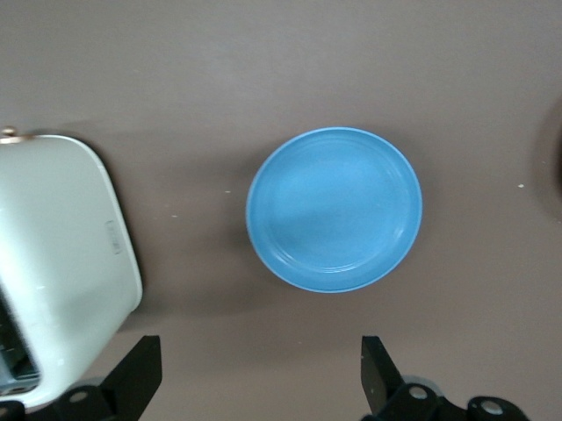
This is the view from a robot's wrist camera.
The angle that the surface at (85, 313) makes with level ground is 87°.
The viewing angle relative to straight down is 18°.
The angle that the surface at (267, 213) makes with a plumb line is 69°.
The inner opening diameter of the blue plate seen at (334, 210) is 0.189 m.
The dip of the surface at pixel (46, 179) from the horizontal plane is 88°.
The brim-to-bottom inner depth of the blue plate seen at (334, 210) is 0.020 m.
